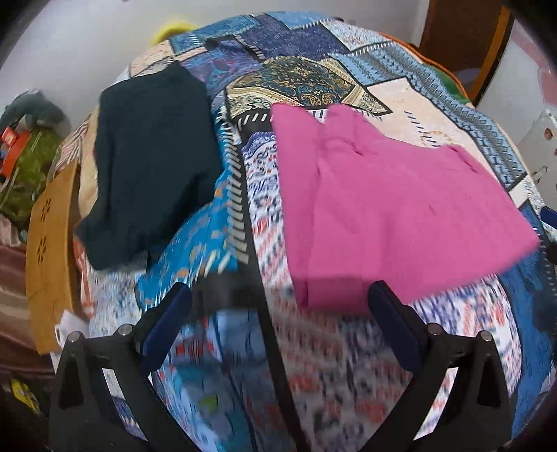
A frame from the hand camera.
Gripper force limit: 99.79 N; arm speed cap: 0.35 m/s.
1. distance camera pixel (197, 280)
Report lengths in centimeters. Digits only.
14
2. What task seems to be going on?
The gripper seems to be handling or folding a garment.
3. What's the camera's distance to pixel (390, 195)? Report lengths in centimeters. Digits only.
13
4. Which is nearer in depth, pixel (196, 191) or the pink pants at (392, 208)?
pink pants at (392, 208)
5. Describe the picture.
Two black gripper fingers reach over a colourful patterned cloth with a pink garment and a dark piece of fabric lying on it.
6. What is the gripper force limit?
99.79 N
